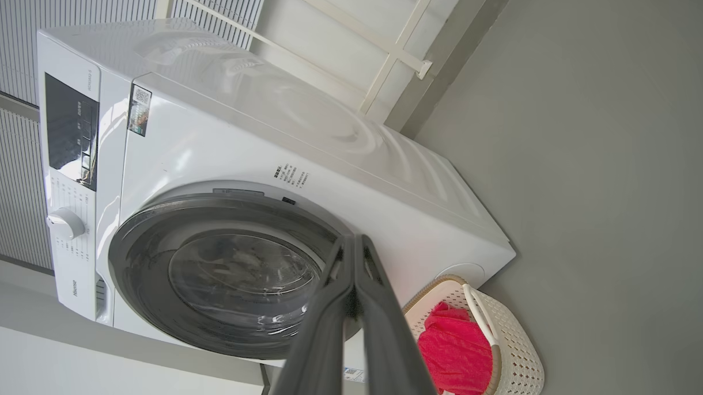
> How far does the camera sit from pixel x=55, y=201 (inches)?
Depth: 17.9 in.
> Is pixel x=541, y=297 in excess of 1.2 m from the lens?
no
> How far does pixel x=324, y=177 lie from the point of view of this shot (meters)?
Depth: 0.459 m.
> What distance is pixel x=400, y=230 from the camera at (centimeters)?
52.2 cm.
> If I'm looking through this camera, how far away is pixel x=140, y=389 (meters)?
Pixel x=140, y=389 sits about 1.604 m away.
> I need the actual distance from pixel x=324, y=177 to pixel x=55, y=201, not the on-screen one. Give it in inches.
Roughly 18.4 in in a straight line.
